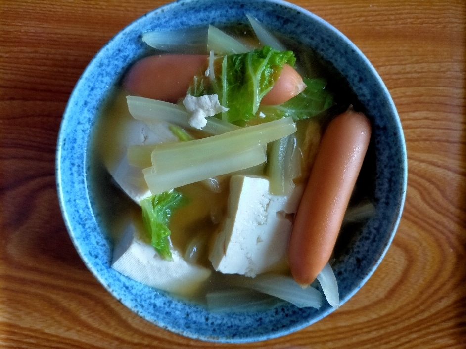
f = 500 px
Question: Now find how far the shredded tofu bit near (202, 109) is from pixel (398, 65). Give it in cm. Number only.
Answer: 8.3

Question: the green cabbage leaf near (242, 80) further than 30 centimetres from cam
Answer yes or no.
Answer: no

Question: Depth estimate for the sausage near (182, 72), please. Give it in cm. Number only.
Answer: 18.8

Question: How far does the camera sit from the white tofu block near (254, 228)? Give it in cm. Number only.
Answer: 19.3

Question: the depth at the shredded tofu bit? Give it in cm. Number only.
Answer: 18.6

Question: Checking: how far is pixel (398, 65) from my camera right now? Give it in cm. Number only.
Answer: 20.3

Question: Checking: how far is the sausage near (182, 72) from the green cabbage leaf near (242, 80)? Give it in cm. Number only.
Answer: 2.3

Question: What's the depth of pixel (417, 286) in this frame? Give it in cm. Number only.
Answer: 20.4

